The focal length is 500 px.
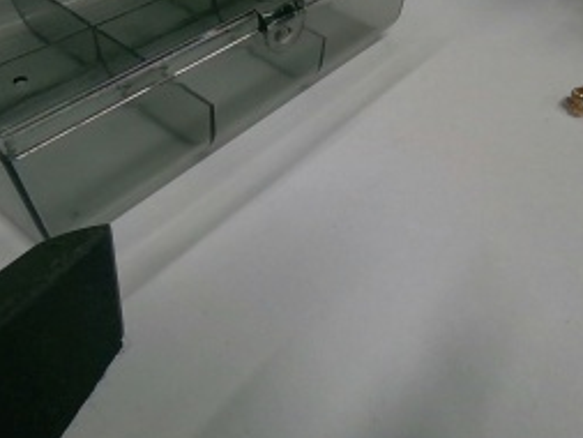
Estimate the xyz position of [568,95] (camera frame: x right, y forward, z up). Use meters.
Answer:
(0.131, 0.228, 0.058)

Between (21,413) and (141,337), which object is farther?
(141,337)

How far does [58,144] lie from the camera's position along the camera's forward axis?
0.127 metres

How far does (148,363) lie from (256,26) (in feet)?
0.352

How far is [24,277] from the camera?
7.2cm

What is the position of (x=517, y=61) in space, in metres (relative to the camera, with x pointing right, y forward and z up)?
(0.113, 0.243, 0.079)

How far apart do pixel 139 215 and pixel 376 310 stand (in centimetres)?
8.3

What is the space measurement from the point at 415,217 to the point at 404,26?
0.426 ft

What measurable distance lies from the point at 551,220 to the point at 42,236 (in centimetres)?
17.0

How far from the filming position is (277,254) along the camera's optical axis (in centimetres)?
16.1

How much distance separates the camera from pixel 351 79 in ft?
0.728

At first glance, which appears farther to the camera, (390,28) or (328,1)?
(390,28)

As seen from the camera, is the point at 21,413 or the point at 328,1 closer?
the point at 21,413

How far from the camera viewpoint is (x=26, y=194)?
13.2 centimetres

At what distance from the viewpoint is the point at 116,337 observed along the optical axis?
3.55 inches

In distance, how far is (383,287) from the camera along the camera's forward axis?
15.6 cm

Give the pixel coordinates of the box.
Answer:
(141, 61)

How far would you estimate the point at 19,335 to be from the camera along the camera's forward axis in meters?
0.065
